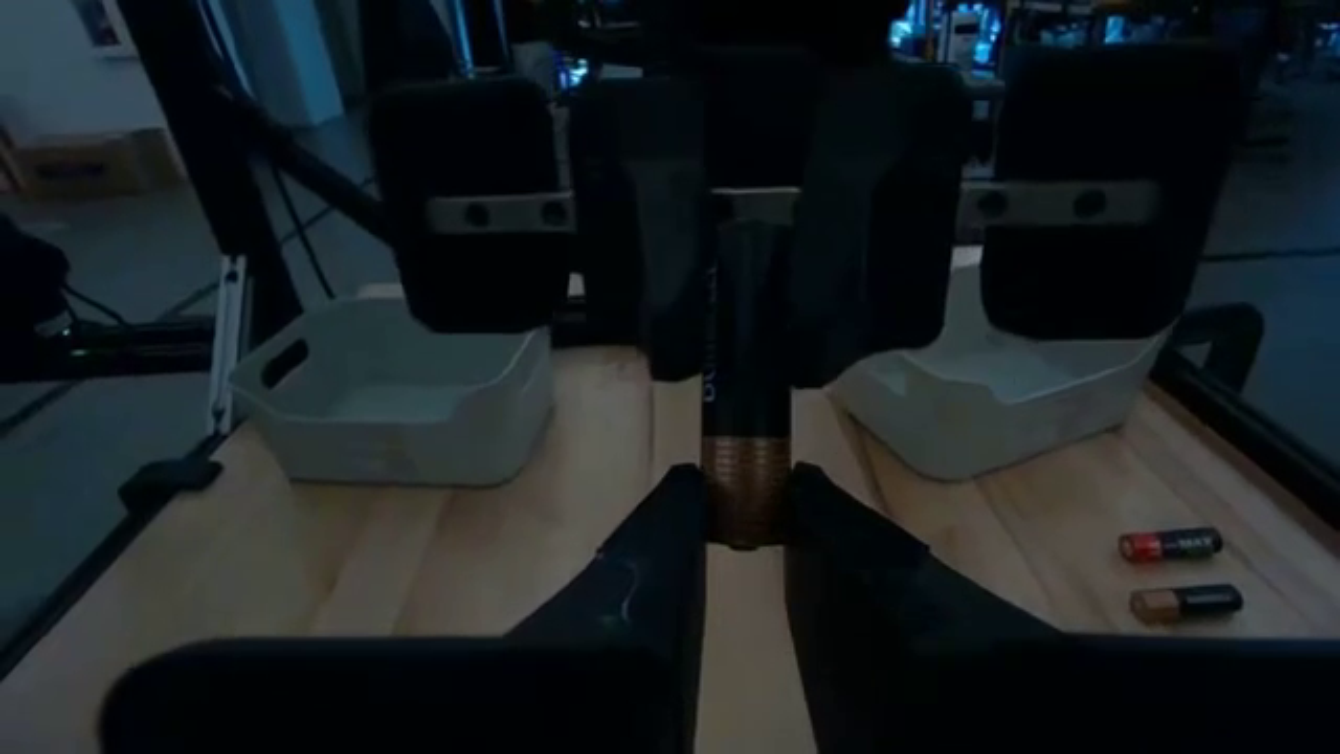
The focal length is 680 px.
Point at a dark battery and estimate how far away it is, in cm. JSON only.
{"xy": [746, 378], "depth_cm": 9.8}
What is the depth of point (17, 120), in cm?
375.2
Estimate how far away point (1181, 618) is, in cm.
33.4
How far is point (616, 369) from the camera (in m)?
0.583
